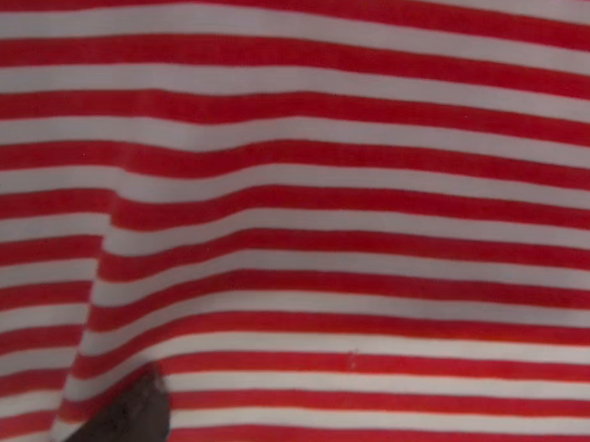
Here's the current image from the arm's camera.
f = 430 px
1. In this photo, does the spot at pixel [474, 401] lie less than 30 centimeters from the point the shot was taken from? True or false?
true
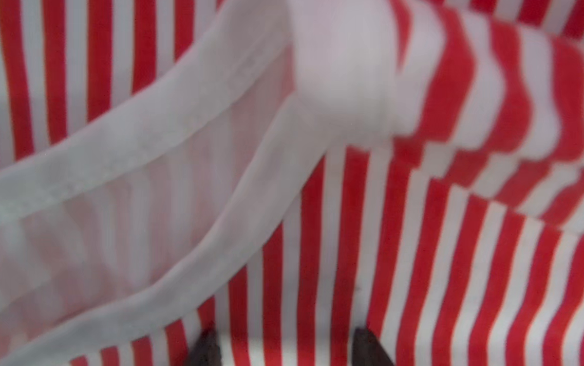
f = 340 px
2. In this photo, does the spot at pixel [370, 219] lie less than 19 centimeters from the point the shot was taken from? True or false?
true
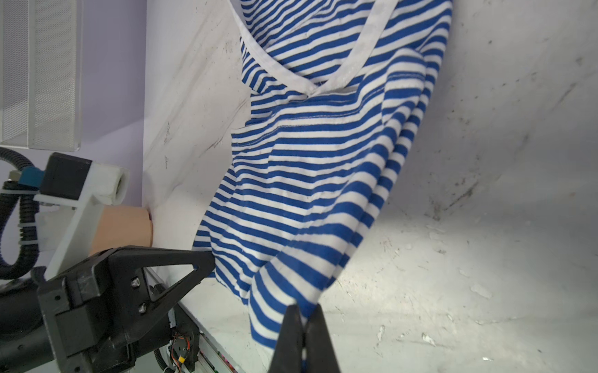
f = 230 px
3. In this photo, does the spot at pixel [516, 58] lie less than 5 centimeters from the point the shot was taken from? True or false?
false
